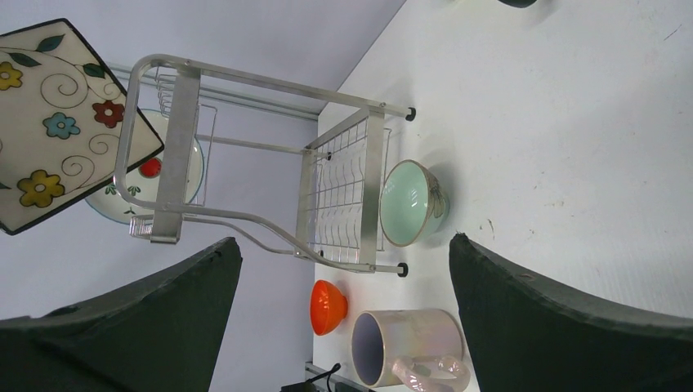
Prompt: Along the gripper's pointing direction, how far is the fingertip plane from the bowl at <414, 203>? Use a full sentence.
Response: The bowl at <414, 203> lies ahead of the gripper tips, along the gripper axis, by 9.6 in.

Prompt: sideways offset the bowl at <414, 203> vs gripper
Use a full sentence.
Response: Centering the tool tip on the bowl at <414, 203> calls for a sideways translation of 3.9 in right.

